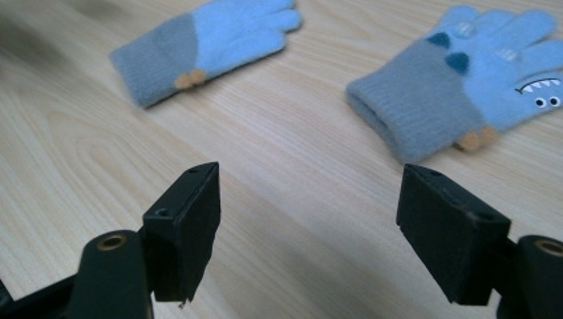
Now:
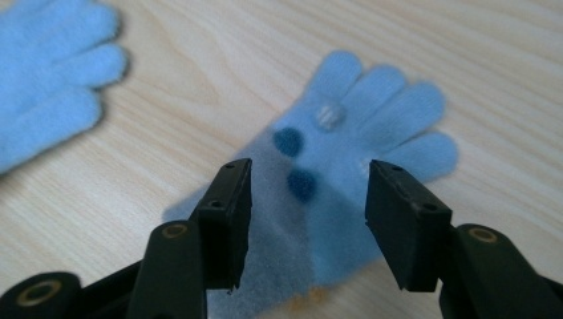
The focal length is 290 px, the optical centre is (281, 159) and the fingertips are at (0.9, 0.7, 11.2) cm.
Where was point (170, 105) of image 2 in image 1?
[334, 42]
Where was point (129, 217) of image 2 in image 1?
[307, 104]
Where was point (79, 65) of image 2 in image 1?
[271, 19]
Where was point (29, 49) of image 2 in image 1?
[238, 11]
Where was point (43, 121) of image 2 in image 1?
[247, 44]
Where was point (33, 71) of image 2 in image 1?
[240, 21]
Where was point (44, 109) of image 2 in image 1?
[248, 38]
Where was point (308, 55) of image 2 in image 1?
[432, 12]
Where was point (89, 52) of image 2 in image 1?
[277, 13]
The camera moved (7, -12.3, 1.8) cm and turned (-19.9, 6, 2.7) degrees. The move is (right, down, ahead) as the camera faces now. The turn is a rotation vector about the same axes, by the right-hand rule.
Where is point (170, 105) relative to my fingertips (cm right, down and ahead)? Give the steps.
Same point in image 1: (334, 42)
Lens distortion: small
Without the rotation = (334, 42) rotated by (19.9, -6, -2.7) degrees = (302, -100)
Parallax in y = -100 − 105 = -205 px
Pixels from centre = -100 − 159 = -259 px
Depth = (focal length × move down − pixels from centre × move ahead) ÷ parallax = (290 × (-12.3) − (-259) × 1.8) ÷ (-205) = (-3567 − (-466.2)) ÷ (-205) = -3100.8 ÷ (-205) = 15.1 cm
Right of the camera = (x − centre x) × depth ÷ focal length = (170 − 281) × 15.1 ÷ 290 = -5.8 cm
Down from the camera = (y − centre y) × depth ÷ focal length = (105 − 159) × 15.1 ÷ 290 = -2.8 cm
Offset = (right, down, depth) − fingertips = (-5.8, -2.8, 15.1) − (0.9, 0.7, 11.2) = (-6.7, -3.5, 3.9) cm
Between the fingers? no
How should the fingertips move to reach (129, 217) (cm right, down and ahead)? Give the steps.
Same point in image 1: (307, 104)
Lens distortion: small
Without the rotation = (307, 104) rotated by (19.9, -6, -2.7) degrees = (272, -13)
Parallax in y = -13 − 217 = -230 px
Pixels from centre = -13 − 159 = -172 px
Depth = (focal length × move down − pixels from centre × move ahead) ÷ parallax = (290 × (-12.3) − (-172) × 1.8) ÷ (-230) = (-3567 − (-309.6)) ÷ (-230) = -3257.4 ÷ (-230) = 14.2 cm
Right of the camera = (x − centre x) × depth ÷ focal length = (129 − 281) × 14.2 ÷ 290 = -7.4 cm
Down from the camera = (y − centre y) × depth ÷ focal length = (217 − 159) × 14.2 ÷ 290 = 2.8 cm
Offset = (right, down, depth) − fingertips = (-7.4, 2.8, 14.2) − (0.9, 0.7, 11.2) = (-8.3, 2.1, 3.0) cm
Between the fingers? no
